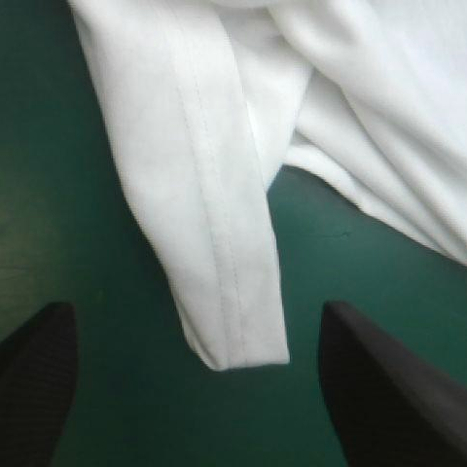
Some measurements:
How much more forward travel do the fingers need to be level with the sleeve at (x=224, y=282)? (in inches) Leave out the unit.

1.8

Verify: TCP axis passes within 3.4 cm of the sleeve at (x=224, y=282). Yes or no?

yes

